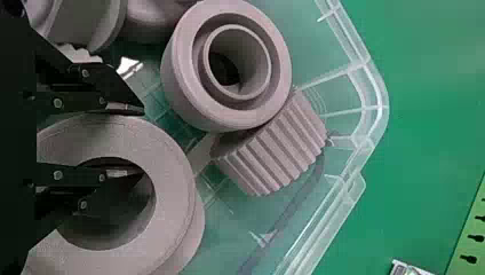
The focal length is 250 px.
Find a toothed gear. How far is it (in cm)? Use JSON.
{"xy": [263, 156], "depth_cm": 19.6}
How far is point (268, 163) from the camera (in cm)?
19.8
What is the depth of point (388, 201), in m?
0.42
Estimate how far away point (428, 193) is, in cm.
47.8
